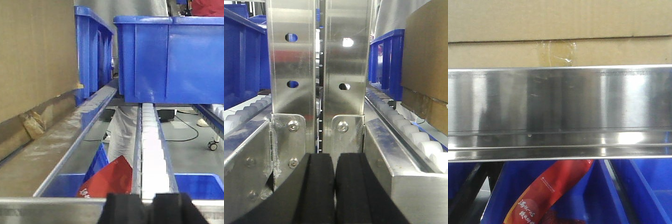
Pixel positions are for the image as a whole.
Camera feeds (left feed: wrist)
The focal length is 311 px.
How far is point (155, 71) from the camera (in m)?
0.663
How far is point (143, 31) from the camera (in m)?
0.618
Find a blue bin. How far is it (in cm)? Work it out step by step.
Pixel: (201, 58)
Endpoints: (202, 17), (202, 104)
Span in the image = 104 - 17 = 87 px
Actual span ~ 17.3 cm
Distance = focal length * actual span / span in the image = 311 * 17.3 / 87 = 61.8 cm
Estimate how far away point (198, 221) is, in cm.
9.5
